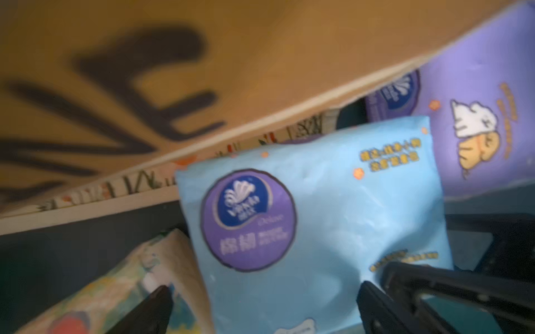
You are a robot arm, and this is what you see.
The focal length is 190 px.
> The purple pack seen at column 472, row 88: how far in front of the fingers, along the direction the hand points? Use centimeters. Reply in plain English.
Along where the gripper points, the separation between its tips and the purple pack seen at column 472, row 88 is 4.7 cm.
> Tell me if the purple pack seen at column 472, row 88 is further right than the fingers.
yes
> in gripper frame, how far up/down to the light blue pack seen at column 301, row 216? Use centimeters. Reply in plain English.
In the gripper's own frame, the vertical correction needed to align with the light blue pack seen at column 301, row 216 is 2.8 cm up.
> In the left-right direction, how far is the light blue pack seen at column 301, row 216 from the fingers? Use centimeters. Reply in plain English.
Centering the tool tip on the light blue pack seen at column 301, row 216 calls for a sideways translation of 1.8 cm right.
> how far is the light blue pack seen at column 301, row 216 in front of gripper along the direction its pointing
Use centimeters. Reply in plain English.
Depth-wise, along the approach, the light blue pack seen at column 301, row 216 lies in front of the fingers by 1.0 cm.
